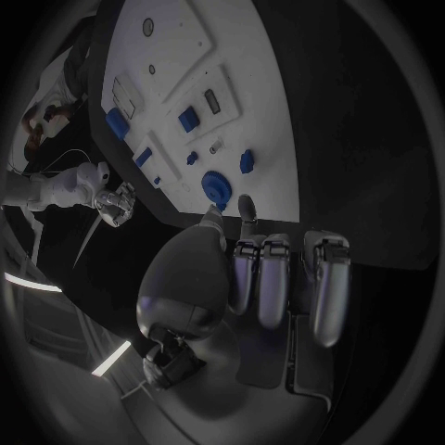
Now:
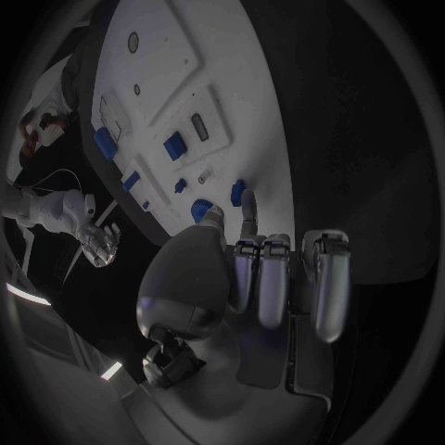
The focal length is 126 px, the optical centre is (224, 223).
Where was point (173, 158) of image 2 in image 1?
[187, 130]
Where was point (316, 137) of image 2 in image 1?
[317, 111]
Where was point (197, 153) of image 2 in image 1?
[208, 125]
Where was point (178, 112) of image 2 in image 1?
[192, 89]
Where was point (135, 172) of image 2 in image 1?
[148, 149]
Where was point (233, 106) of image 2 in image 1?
[242, 82]
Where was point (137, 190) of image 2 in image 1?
[149, 166]
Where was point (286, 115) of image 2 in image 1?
[289, 91]
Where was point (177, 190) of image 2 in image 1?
[189, 162]
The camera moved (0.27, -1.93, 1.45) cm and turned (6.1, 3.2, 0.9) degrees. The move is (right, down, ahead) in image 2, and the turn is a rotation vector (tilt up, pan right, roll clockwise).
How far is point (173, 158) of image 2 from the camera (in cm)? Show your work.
Same point in image 1: (187, 130)
Lens distortion: too large to triangulate
Depth ≈ 13.5 cm
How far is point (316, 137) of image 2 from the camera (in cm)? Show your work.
Same point in image 1: (317, 111)
Lens distortion: too large to triangulate
Depth ≈ 8.6 cm
